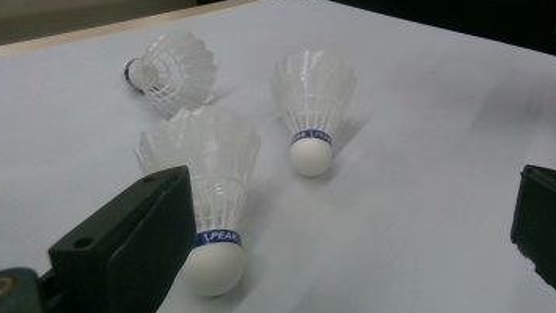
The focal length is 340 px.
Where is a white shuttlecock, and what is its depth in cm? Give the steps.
Position in the image: (208, 140)
Endpoints: (182, 109), (244, 262)
Size in the image = √((244 − 182)² + (262 − 109)²) = 165 px
Physical size ≈ 7.8 cm
Distance = focal length × physical size ÷ size in the image = 340 × 7.8 ÷ 165 = 16.1 cm
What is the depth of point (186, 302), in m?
0.149
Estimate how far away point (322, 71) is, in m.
0.227
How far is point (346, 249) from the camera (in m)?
0.176
